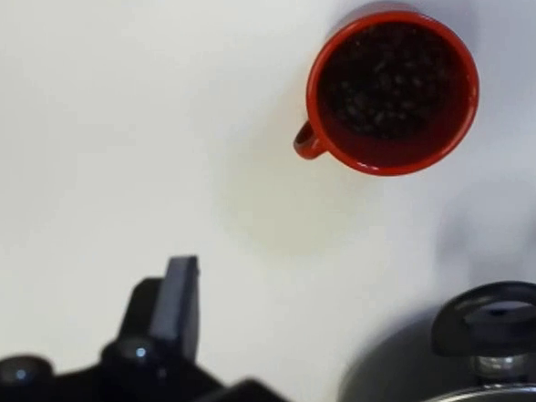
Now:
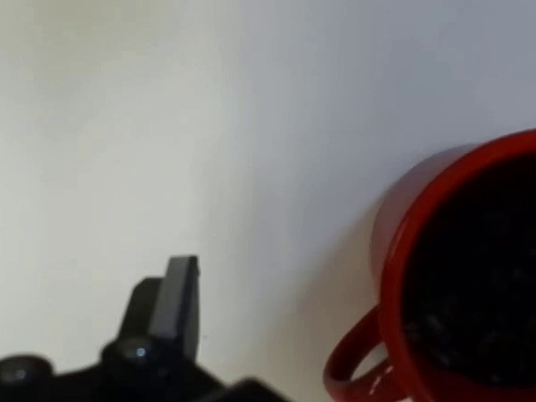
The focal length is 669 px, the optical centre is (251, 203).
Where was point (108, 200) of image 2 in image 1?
[165, 45]
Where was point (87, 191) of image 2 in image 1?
[152, 42]
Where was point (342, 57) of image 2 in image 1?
out of view
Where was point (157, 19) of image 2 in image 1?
out of view
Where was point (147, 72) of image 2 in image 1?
out of view
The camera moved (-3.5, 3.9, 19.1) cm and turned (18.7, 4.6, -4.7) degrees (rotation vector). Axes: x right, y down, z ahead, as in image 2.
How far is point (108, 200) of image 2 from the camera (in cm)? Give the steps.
Same point in image 1: (165, 45)
Lens distortion: small
Corrected for the turn = (165, 45) rotated by (-18.7, -4.6, 4.7) degrees = (116, 257)
Parallax in y = 257 - 200 = 57 px
Pixels from centre = 257 - 203 = 54 px
Depth = (focal length × move down - pixels from centre × move ahead) / parallax = (669 × 3.9 - 54 × 19.1) / 57 = (2609.1 - 1031.4) / 57 = 1577.7 / 57 = 27.7 cm
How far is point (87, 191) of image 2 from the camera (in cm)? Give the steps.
Same point in image 1: (152, 42)
Lens distortion: small
Corrected for the turn = (152, 42) rotated by (-18.7, -4.6, 4.7) degrees = (104, 253)
Parallax in y = 253 - 191 = 62 px
Pixels from centre = 253 - 203 = 50 px
Depth = (focal length × move down - pixels from centre × move ahead) / parallax = (669 × 3.9 - 50 × 19.1) / 62 = (2609.1 - 955) / 62 = 1654.1 / 62 = 26.7 cm
